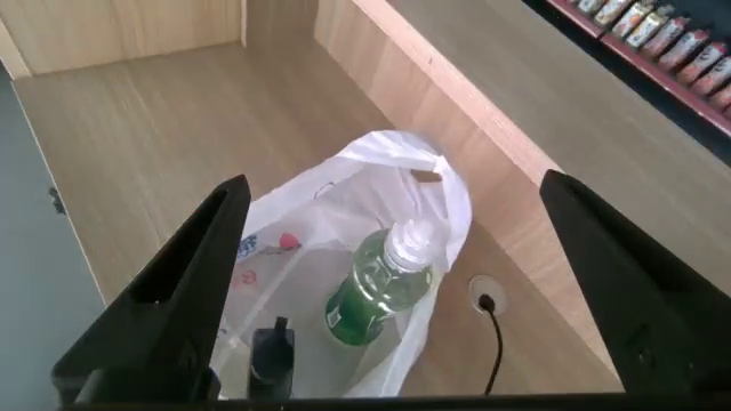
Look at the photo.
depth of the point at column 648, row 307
7.7 centimeters
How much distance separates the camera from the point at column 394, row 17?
42.8 centimeters
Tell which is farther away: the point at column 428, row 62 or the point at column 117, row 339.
the point at column 428, row 62
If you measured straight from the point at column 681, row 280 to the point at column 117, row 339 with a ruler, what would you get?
11.0 centimeters
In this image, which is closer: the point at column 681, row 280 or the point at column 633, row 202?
the point at column 681, row 280
